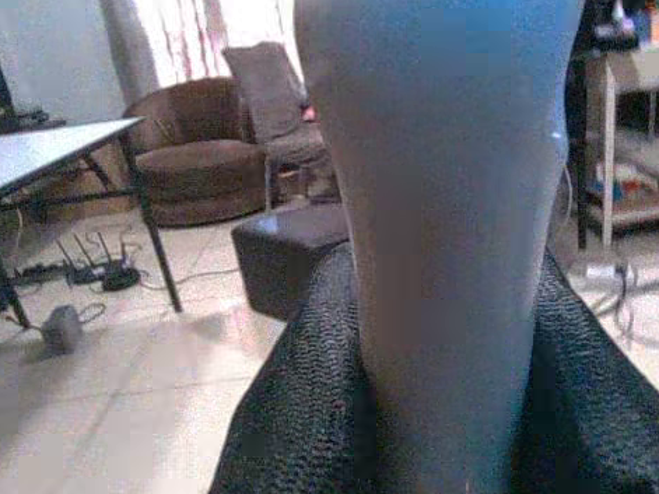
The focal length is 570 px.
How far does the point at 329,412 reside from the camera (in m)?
0.060

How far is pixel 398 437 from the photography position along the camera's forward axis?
63mm

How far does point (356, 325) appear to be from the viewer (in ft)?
0.218

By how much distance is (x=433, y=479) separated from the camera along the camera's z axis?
6.4 centimetres

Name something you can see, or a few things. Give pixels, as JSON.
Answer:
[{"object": "white broom handle", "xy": [440, 177]}]

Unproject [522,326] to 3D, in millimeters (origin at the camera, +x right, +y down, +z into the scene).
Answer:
(20, 8, 58)

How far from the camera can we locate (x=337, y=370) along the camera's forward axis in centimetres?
6.4

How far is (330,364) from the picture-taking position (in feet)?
0.211

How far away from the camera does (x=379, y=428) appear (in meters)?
0.063

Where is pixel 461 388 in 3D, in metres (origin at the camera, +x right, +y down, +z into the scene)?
(0.014, 0.015, 0.059)

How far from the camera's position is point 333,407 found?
0.198 ft
